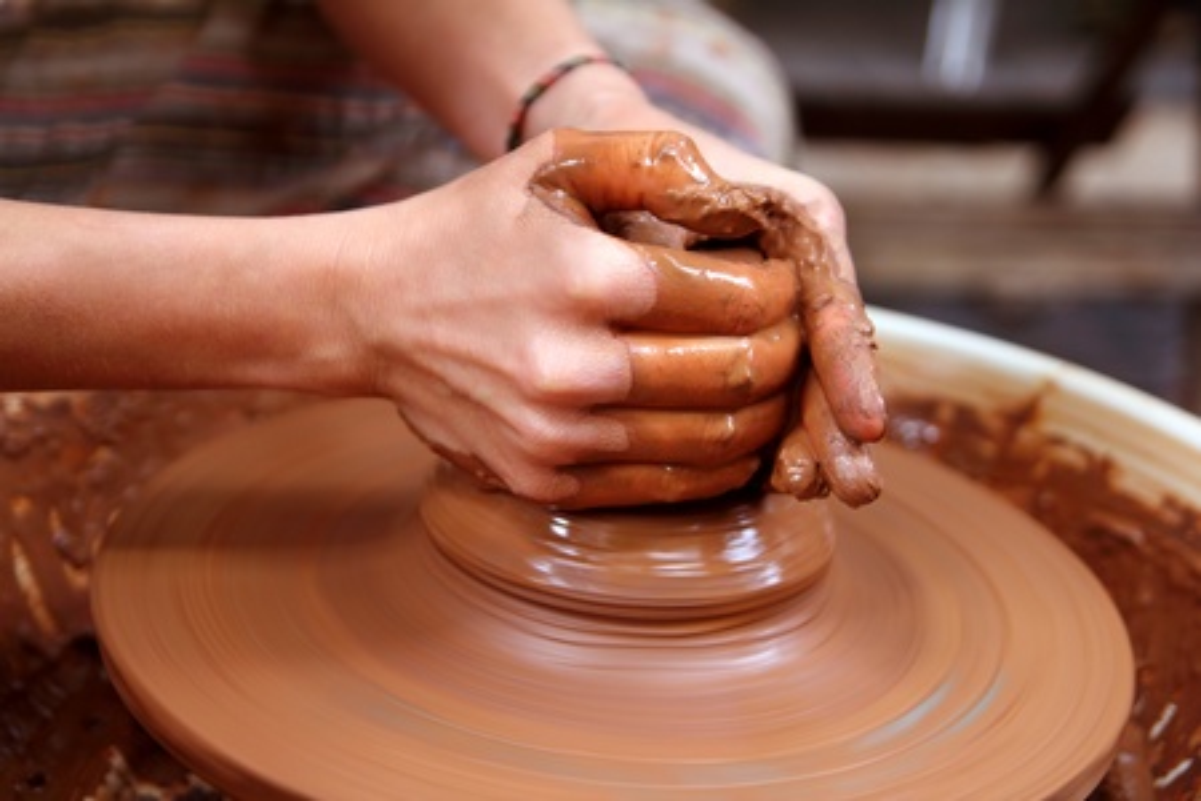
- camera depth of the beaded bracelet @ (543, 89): 0.907m
